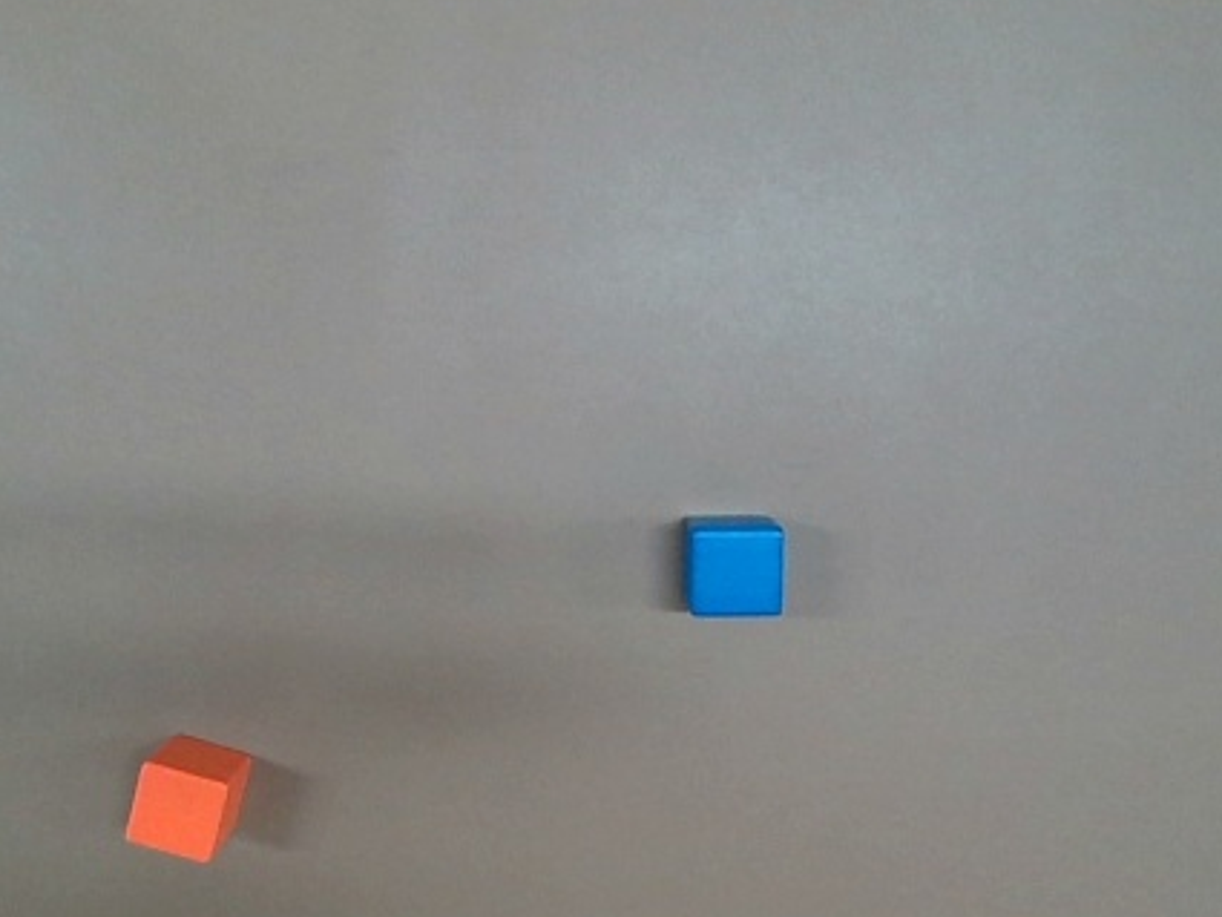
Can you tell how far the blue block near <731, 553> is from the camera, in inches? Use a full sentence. In this image, the depth of the blue block near <731, 553> is roughly 24 inches.
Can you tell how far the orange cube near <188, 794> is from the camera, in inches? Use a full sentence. In this image, the depth of the orange cube near <188, 794> is roughly 24 inches.
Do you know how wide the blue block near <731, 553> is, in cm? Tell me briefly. The blue block near <731, 553> has a width of 5 centimetres.
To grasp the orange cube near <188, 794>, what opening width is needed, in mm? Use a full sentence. A gripper closing on the orange cube near <188, 794> needs an opening of about 57 millimetres.
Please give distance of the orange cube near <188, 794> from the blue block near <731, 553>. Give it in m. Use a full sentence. The straight-line distance between the orange cube near <188, 794> and the blue block near <731, 553> is 0.33 metres.
